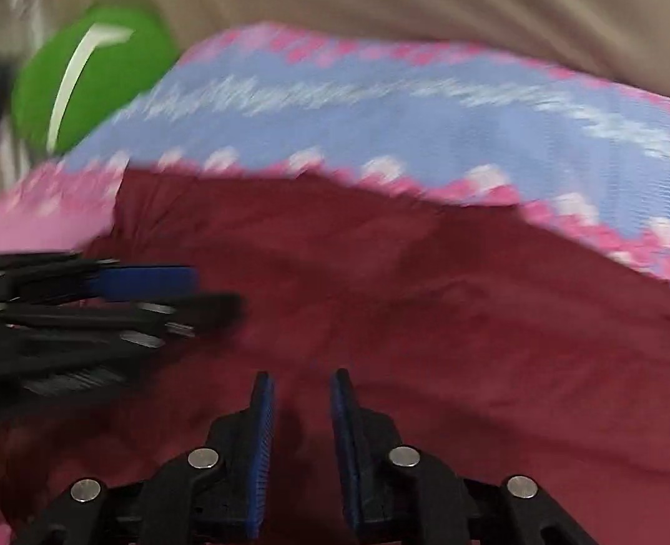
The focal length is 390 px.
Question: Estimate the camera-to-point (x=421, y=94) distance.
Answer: The camera is 40.7 cm from point (x=421, y=94).

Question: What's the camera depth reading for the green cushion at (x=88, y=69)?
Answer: Looks like 52.5 cm.

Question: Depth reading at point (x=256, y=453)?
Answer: I'd estimate 8.1 cm.

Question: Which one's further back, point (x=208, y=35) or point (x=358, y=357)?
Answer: I think point (x=208, y=35).

